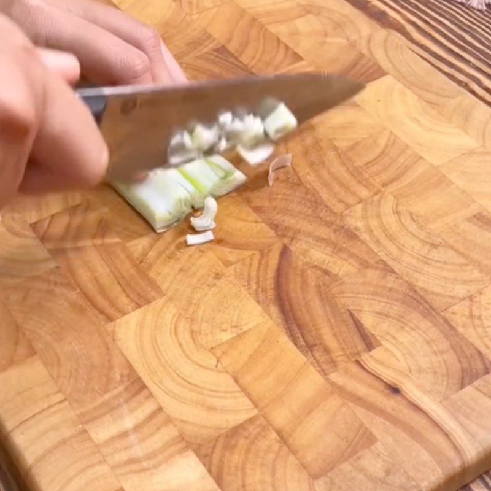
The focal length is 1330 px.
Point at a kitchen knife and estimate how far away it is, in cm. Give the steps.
Location: (199, 103)
Edge pixels: (101, 130), (361, 83)
Size in pixels = √((361 - 101)² + (130 - 83)²) = 264 px
True size ≈ 14.7 cm
Depth = focal length × true size / size in pixels = 1330 × 14.7 / 264 = 74.1 cm
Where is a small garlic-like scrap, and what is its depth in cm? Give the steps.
Location: (205, 216)
Edge pixels: (198, 231), (214, 199)
Size in pixels = √((214 - 198)² + (231 - 199)²) = 36 px
True size ≈ 2.1 cm
Depth = focal length × true size / size in pixels = 1330 × 2.1 / 36 = 77.6 cm
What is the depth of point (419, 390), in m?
0.717
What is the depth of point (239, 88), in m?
0.745
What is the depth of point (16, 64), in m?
0.571
